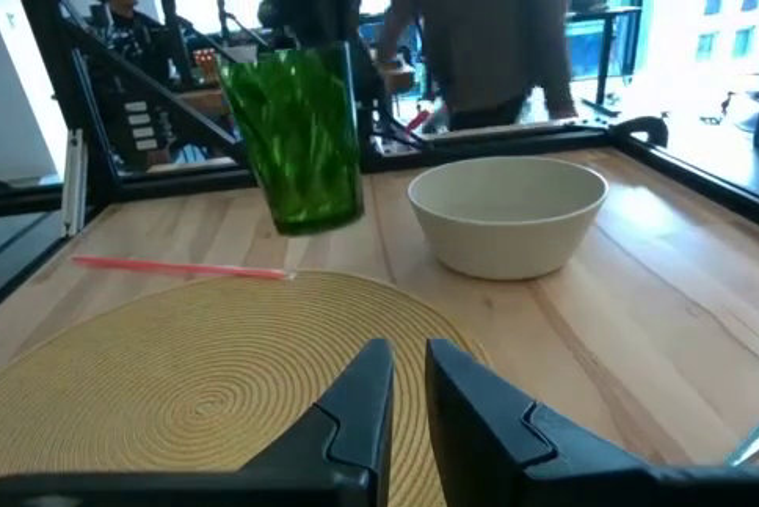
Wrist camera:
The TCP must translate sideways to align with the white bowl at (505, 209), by 4.9 inches right.
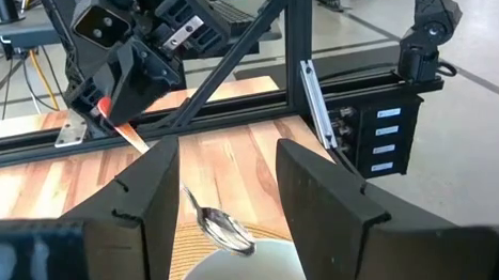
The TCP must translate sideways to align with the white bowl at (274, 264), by 2.5 inches right.
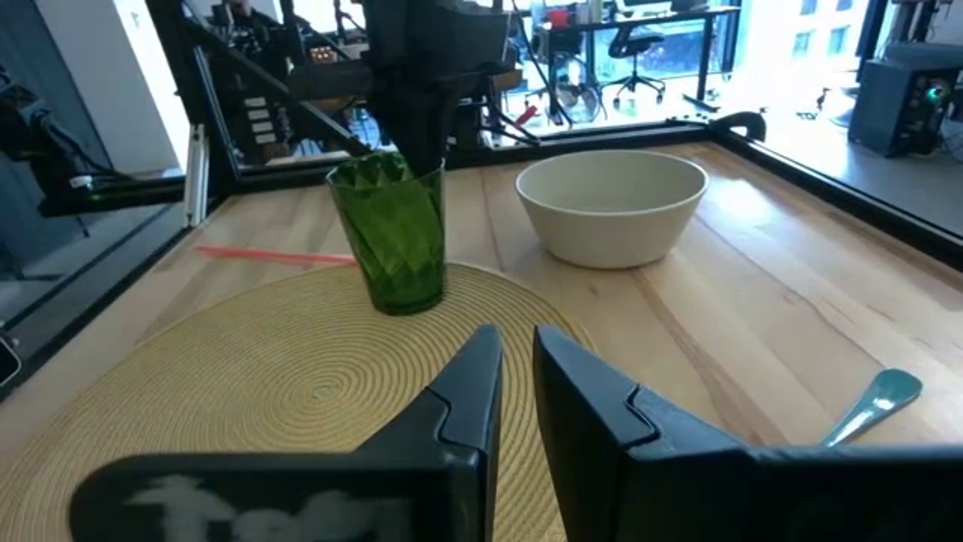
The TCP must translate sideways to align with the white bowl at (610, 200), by 5.0 inches right.
